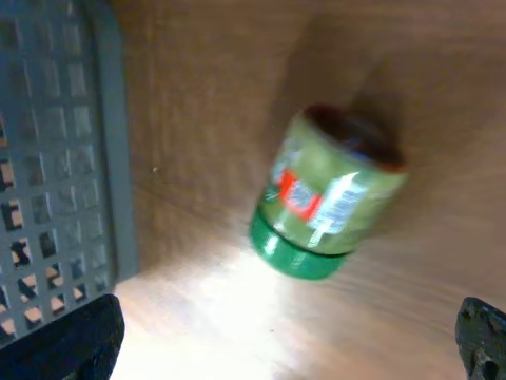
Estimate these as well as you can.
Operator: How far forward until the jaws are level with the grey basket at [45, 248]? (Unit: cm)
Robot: 20.0cm
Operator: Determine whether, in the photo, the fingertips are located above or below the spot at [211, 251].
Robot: below
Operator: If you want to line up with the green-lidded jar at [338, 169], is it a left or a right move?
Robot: right
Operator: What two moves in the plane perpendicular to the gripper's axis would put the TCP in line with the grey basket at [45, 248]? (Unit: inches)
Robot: 9.2in left and 4.6in down
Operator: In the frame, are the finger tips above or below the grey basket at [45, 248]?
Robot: below
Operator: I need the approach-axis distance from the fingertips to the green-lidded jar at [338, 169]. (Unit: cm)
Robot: 8.6cm
